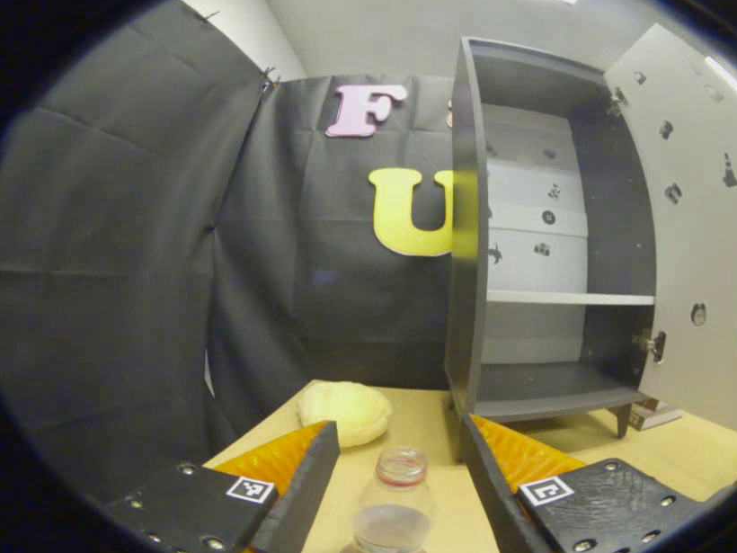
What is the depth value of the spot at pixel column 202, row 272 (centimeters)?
79.9 centimeters
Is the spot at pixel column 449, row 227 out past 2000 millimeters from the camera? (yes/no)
no
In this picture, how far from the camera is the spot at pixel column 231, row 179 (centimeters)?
90.9 centimeters
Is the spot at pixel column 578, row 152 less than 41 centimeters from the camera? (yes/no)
no
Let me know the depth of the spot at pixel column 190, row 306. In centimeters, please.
74.8 centimeters
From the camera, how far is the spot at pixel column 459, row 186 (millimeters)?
569 millimeters
